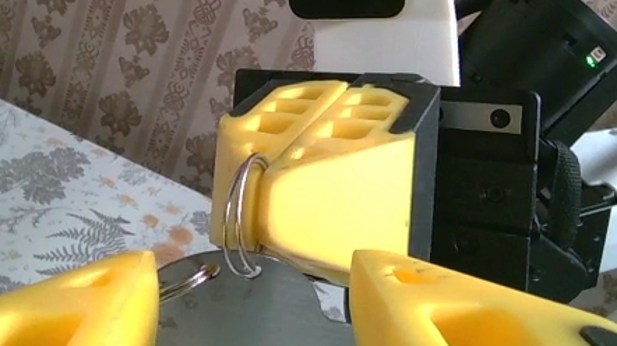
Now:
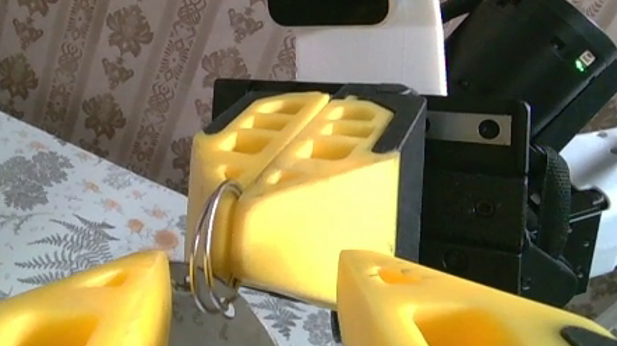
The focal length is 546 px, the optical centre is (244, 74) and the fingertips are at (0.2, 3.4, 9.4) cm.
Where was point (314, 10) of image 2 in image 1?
[333, 4]
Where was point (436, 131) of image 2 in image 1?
[449, 121]
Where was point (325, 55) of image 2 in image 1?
[343, 46]
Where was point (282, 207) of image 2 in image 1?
[305, 180]
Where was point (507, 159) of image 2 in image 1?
[517, 147]
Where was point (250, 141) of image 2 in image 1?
[274, 123]
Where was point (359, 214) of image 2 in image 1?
[376, 191]
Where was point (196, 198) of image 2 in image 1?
[224, 173]
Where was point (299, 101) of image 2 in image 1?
[319, 88]
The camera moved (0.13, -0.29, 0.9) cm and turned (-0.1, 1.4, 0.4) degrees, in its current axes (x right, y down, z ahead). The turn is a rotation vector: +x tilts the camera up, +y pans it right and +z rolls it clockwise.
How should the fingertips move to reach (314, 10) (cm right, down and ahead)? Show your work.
In image 1: (333, 4)
Lens distortion: small
With the camera's turn undone = (333, 4) rotated by (0.1, -1.4, -0.4) degrees = (319, 3)
Disparity in y = 3 - 10 = -7 px, too small to triangulate
Estimated depth ≈ 18.0 cm
Right of the camera = (x - centre x) × depth / focal length = (314 - 244) × 18.0 / 546 = 2.3 cm
Down from the camera = (y - centre y) × depth / focal length = (10 - 74) × 18.0 / 546 = -2.1 cm
Offset = (right, down, depth) - fingertips = (2.3, -2.1, 18.0) - (0.2, 3.4, 9.4) = (2.1, -5.5, 8.6) cm
Between the fingers? no
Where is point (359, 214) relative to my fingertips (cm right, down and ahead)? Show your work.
In image 1: (376, 191)
Lens distortion: small
With the camera's turn undone = (376, 191) rotated by (0.1, -1.4, -0.4) degrees = (363, 188)
Disparity in y = 188 - 214 = -26 px
Pixels from centre = 188 - 74 = 114 px
Depth = (focal length × move down - pixels from centre × move ahead) / disparity = (546 × (-0.29) - 114 × 0.9) / (-26) = (-158.34 - 102.6) / (-26) = -260.94 / (-26) = 10.0 cm
Right of the camera = (x - centre x) × depth / focal length = (359 - 244) × 10.0 / 546 = 2.1 cm
Down from the camera = (y - centre y) × depth / focal length = (214 - 74) × 10.0 / 546 = 2.6 cm
Offset = (right, down, depth) - fingertips = (2.1, 2.6, 10.0) - (0.2, 3.4, 9.4) = (1.9, -0.8, 0.6) cm
Between the fingers? maybe
